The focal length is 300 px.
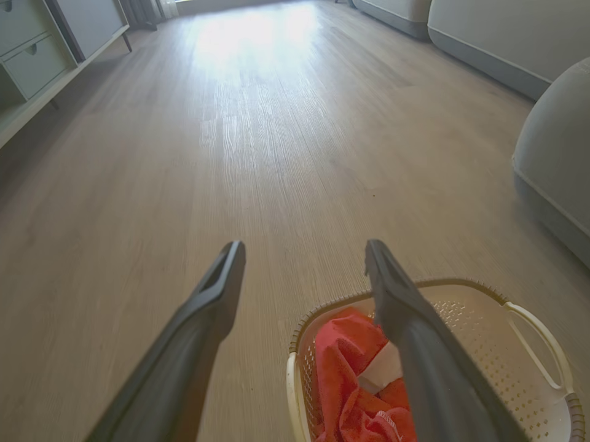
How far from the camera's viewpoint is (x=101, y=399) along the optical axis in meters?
0.522

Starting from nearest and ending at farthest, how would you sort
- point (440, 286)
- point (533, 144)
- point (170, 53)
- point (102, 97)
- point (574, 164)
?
point (440, 286) → point (574, 164) → point (533, 144) → point (102, 97) → point (170, 53)

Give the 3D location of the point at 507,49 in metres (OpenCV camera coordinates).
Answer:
(0.764, -0.621, 0.994)

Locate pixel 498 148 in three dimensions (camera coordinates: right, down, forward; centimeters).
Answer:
(60.8, -21.9, 84.9)

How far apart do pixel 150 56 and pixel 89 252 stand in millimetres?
1764

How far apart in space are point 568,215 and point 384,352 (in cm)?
42.6

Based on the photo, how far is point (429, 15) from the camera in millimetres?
1423

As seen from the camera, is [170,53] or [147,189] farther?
[170,53]

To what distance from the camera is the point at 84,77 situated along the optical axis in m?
1.880

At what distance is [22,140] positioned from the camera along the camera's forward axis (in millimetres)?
1328

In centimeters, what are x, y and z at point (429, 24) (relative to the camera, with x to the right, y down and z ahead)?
(67.0, -98.2, 140.7)

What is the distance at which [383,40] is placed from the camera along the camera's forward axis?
1686 millimetres

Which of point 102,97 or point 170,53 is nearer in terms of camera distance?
point 102,97

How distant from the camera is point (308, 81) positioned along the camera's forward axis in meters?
1.393

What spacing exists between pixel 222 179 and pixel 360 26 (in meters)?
1.733

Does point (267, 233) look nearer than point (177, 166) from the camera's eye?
Yes

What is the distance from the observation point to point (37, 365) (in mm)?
588

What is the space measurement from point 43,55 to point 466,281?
1.656 meters

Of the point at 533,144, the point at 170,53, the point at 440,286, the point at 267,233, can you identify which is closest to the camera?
the point at 440,286

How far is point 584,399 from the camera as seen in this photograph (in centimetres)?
40.5

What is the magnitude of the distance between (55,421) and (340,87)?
1354 millimetres

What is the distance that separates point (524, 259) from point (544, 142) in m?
0.237

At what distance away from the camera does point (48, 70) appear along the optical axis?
1.226 metres
